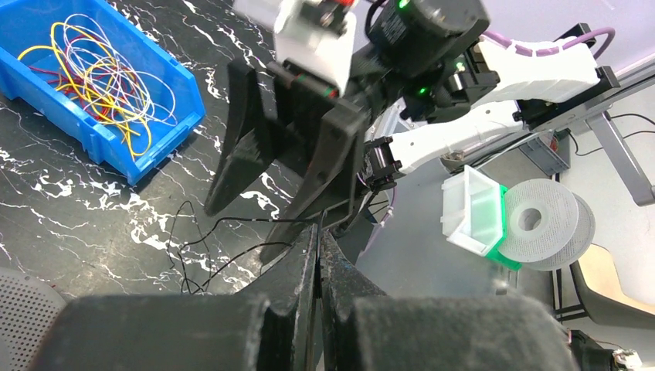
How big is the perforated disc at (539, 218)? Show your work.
Physical span ≈ 18.9 cm
Edge pixels: (535, 261), (544, 179)
Span in pixels = sqrt((544 - 535)^2 + (261 - 179)^2) = 82 px
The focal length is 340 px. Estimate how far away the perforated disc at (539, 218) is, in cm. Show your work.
Distance from the camera = focal length * physical span / span in pixels = 340 * 18.9 / 82 = 78.4 cm
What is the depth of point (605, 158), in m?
2.527
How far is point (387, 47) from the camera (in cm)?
24.0
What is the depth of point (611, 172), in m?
2.418
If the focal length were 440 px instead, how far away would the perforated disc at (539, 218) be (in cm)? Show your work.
Distance from the camera = focal length * physical span / span in pixels = 440 * 18.9 / 82 = 101.4 cm
